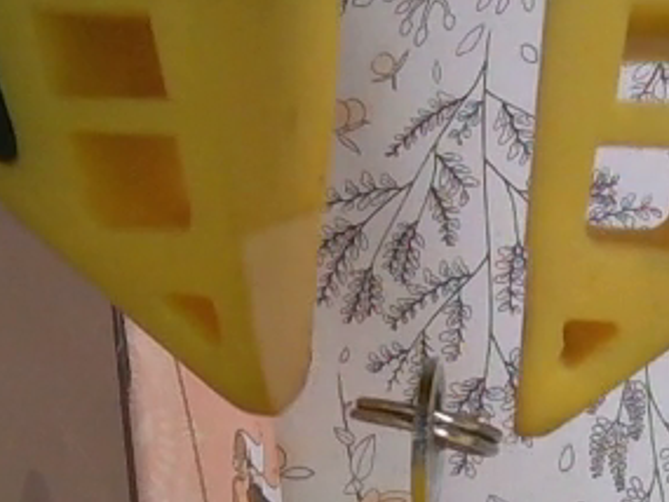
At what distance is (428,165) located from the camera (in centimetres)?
25.3

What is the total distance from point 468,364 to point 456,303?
17 millimetres

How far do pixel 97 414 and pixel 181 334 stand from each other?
0.286ft

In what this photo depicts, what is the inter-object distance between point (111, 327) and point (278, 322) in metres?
0.09

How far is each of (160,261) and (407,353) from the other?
0.533 feet

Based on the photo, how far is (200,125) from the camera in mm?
79

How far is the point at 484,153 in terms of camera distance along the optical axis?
0.25 m

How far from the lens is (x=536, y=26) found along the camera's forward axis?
0.26 m

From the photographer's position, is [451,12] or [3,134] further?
[451,12]

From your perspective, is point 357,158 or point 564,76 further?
point 357,158

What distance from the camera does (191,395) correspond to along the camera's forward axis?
0.626ft

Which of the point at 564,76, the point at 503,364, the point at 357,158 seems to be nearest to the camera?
the point at 564,76

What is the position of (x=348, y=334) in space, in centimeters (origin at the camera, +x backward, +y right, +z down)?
(-24.8, 0.4, 2.3)

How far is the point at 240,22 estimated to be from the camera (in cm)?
8.3

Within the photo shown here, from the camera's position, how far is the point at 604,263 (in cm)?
7.6

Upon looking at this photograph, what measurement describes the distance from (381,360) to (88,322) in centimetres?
9.3

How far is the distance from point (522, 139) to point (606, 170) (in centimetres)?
2.5

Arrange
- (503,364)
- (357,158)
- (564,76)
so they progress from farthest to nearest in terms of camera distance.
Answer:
(357,158) → (503,364) → (564,76)

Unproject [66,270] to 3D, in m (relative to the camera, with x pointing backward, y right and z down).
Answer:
(-0.177, -0.050, 0.004)

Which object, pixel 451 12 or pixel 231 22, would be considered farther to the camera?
pixel 451 12

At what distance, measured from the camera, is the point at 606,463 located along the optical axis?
223 mm

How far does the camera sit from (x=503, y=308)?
0.784 feet

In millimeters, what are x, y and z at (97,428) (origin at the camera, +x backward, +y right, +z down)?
(-169, -42, 32)
